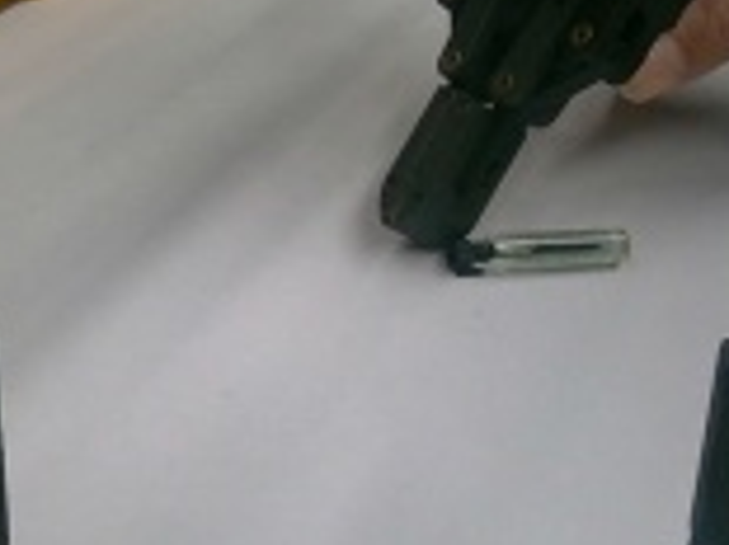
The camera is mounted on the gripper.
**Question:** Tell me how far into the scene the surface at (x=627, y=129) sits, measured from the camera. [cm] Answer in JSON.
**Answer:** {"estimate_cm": 35.4}

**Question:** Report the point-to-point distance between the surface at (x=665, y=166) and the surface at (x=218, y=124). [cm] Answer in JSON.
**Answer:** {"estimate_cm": 14.4}

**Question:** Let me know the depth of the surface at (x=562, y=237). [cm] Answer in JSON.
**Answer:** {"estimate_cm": 30.2}

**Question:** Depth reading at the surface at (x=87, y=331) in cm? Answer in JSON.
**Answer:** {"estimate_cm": 25.8}

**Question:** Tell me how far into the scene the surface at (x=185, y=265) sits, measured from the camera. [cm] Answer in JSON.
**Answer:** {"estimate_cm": 28.0}

